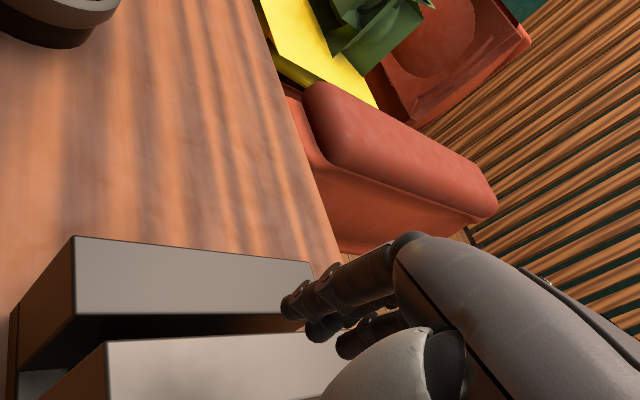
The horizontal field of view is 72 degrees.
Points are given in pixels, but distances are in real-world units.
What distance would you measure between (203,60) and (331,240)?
0.271 metres

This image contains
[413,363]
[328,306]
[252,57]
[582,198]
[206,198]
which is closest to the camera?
[413,363]

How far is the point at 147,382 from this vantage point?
16.8 cm

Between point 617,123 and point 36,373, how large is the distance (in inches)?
132.41

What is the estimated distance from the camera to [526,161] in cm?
320.3

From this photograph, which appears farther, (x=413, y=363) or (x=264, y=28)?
(x=264, y=28)

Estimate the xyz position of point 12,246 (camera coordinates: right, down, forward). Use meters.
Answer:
(-0.190, 0.029, 0.272)

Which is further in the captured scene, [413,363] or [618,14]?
[618,14]

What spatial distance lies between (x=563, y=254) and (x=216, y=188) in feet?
9.786

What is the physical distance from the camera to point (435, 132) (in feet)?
12.085

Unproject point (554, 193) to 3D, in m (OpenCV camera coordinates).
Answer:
(1.579, -0.044, 2.970)

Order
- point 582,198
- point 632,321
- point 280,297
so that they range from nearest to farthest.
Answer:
point 280,297 < point 632,321 < point 582,198

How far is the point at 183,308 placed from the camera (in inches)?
8.81

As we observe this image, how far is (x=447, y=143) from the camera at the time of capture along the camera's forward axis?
143.41 inches

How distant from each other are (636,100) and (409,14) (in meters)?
2.043

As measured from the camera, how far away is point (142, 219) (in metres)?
0.351

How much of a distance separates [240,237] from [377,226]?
0.660m

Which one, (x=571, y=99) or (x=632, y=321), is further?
(x=571, y=99)

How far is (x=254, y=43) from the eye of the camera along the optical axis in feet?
2.201

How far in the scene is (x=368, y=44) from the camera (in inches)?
63.01

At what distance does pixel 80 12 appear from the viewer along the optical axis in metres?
0.356

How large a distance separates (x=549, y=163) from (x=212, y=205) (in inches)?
123.37

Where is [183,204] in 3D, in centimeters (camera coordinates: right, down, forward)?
(-12.1, 0.4, 39.0)
